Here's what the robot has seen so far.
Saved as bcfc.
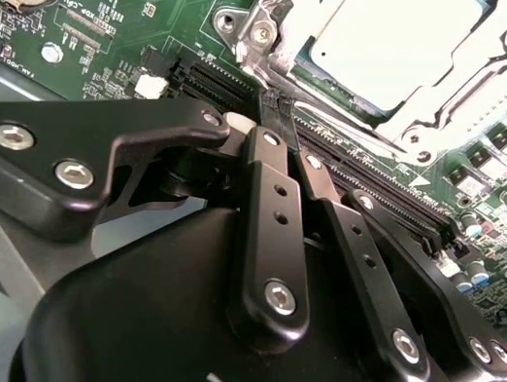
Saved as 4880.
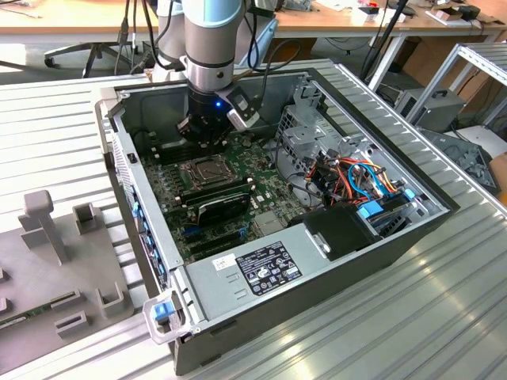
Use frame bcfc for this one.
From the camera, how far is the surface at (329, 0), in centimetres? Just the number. 12.4
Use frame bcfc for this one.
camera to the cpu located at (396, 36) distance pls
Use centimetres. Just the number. 12.9
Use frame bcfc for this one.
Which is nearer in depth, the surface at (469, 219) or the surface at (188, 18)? surface at (188, 18)
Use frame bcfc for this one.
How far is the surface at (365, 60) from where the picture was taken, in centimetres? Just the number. 13.4
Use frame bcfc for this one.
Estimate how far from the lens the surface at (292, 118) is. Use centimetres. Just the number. 14.6
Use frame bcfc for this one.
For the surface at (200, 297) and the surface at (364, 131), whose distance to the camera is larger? surface at (364, 131)
